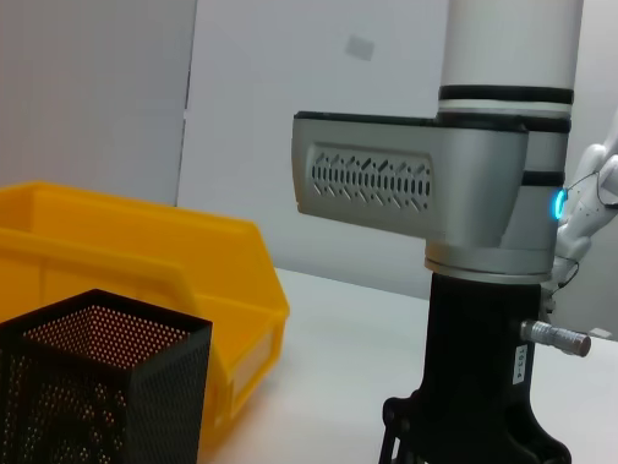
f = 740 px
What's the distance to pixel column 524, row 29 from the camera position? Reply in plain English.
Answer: The camera is separated from pixel column 524, row 29 by 27.3 centimetres.
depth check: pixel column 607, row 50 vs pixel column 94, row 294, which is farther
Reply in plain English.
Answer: Comparing how far pixel column 607, row 50 and pixel column 94, row 294 are from the camera, the farther is pixel column 607, row 50.
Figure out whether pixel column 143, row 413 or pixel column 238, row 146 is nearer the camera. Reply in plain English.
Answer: Comparing how far pixel column 238, row 146 and pixel column 143, row 413 are from the camera, the nearer is pixel column 143, row 413.
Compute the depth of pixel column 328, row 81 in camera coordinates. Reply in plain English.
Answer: The estimated depth of pixel column 328, row 81 from the camera is 85.6 centimetres.
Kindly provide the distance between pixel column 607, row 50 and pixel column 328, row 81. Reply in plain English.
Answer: Taking depth into account, pixel column 607, row 50 and pixel column 328, row 81 are 182.8 centimetres apart.
